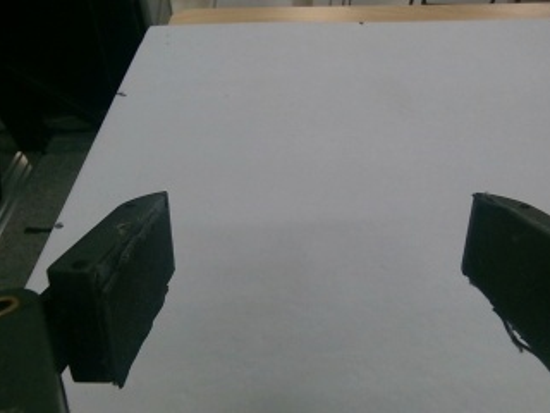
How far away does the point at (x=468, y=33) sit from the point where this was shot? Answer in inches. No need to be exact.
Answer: 14 in
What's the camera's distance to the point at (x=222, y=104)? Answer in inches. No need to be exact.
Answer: 10 in
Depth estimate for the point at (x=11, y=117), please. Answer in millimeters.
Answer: 1020 mm
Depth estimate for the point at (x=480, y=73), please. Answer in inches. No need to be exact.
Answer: 11 in
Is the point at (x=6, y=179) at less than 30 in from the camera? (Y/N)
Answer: N
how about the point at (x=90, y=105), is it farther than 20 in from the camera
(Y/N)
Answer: Y
